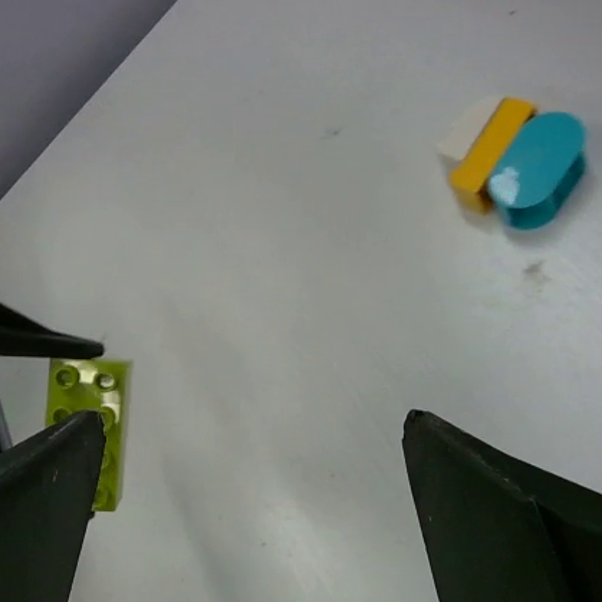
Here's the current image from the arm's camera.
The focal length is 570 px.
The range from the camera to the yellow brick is 0.345 m.
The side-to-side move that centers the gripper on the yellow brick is 0.134 m to the right.
